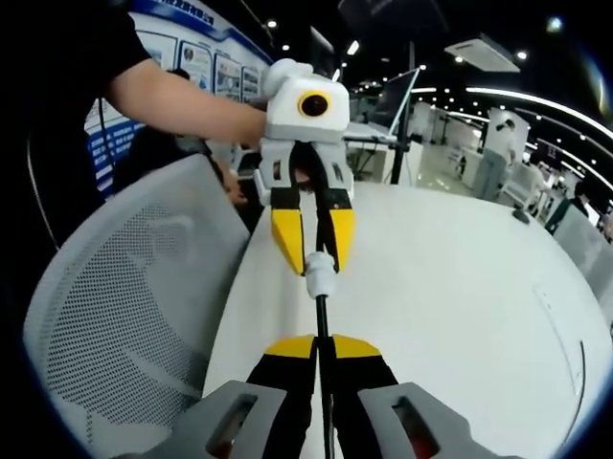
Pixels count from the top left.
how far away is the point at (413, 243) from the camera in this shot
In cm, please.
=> 34.3cm
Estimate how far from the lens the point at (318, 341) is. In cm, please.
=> 10.9cm
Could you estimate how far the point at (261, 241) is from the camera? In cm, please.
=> 33.3cm
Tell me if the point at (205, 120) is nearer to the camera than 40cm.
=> yep
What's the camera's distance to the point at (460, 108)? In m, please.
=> 3.504m
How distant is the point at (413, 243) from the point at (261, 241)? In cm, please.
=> 27.0cm
